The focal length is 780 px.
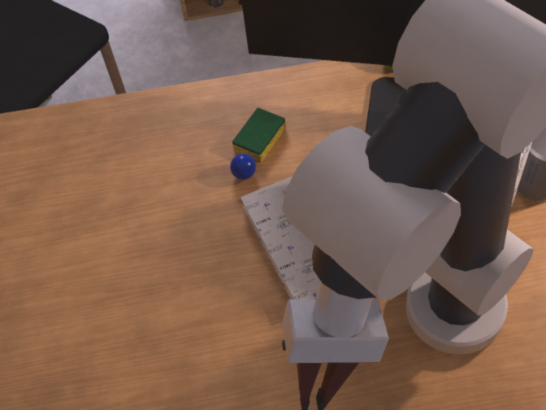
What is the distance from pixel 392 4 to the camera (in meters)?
1.126

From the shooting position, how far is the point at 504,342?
1088mm

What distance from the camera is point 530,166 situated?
1160mm

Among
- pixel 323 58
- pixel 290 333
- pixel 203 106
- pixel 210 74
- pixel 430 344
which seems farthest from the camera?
pixel 210 74

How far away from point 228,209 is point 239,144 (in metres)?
0.116

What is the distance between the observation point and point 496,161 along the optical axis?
0.713 metres

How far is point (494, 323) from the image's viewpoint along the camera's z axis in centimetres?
106.8

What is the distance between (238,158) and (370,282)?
2.091ft

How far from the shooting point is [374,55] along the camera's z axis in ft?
3.992

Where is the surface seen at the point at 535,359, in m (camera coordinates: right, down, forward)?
(0.366, 0.216, 1.070)

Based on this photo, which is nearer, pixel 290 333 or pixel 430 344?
pixel 290 333

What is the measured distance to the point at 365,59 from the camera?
1228 millimetres

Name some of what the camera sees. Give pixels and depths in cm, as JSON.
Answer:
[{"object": "ball", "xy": [243, 167], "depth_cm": 125.0}, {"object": "sponge", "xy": [259, 134], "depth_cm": 130.1}]

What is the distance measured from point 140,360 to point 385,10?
2.031 feet

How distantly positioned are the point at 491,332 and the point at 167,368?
0.457m

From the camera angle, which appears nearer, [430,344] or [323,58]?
[430,344]

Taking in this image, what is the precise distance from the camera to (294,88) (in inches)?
54.67

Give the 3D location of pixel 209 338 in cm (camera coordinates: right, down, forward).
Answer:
(-9.2, 19.3, 112.8)
